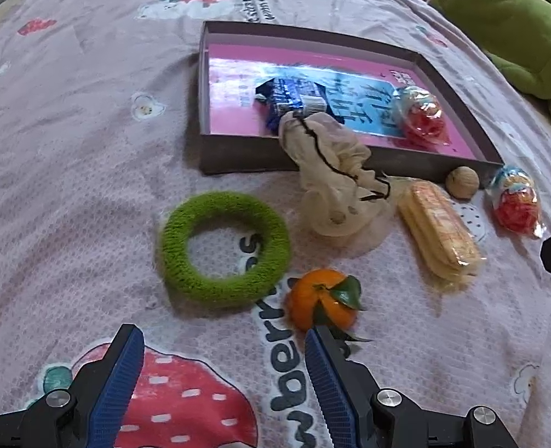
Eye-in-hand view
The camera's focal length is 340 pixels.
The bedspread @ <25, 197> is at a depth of 190mm.
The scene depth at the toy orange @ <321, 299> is 171mm.
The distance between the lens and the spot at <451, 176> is 276mm.
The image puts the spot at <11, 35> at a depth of 339mm.
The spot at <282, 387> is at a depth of 155mm.
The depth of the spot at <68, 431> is 57mm.
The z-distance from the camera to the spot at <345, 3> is 557mm.
